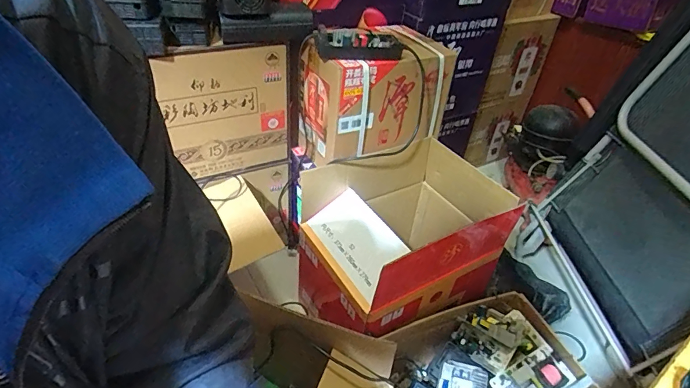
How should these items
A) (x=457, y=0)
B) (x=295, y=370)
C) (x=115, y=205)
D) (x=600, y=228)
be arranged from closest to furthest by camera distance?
(x=115, y=205) → (x=295, y=370) → (x=600, y=228) → (x=457, y=0)

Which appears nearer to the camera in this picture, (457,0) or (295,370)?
(295,370)

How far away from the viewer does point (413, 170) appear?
1.051 m

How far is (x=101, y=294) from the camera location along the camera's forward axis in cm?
25.2

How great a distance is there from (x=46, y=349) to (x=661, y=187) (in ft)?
3.178

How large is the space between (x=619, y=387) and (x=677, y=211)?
0.468 m

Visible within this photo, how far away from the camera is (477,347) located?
2.762ft

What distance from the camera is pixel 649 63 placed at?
1.149m

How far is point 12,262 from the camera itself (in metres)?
0.190

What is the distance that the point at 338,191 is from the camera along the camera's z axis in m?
0.932

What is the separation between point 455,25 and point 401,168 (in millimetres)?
396

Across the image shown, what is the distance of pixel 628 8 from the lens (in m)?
1.166

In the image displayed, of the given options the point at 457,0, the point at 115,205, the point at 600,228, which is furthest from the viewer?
the point at 457,0

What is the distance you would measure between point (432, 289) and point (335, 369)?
1.027 ft

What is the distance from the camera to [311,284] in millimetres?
1024

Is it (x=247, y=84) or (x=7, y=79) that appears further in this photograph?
(x=247, y=84)

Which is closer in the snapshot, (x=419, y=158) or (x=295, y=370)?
(x=295, y=370)

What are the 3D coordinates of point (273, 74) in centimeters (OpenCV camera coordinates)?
(-15.5, -26.0, 90.7)

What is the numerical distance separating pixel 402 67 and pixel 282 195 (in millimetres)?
468

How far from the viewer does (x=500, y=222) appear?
0.836 metres

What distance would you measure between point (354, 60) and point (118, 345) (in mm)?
684

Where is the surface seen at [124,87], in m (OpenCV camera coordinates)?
(-0.121, -0.059, 0.229)

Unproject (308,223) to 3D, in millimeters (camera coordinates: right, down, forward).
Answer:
(-80, 66, 922)
